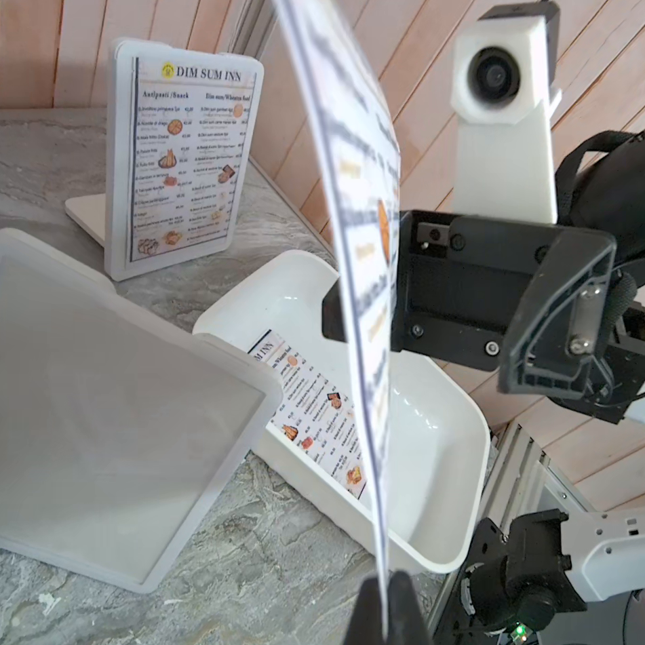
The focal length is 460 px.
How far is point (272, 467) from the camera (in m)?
0.460
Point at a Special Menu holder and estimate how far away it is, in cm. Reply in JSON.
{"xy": [183, 97], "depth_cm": 42.4}
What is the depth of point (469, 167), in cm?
20.2
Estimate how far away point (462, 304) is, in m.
0.220
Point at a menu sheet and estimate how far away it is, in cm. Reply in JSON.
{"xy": [319, 72], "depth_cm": 5.7}
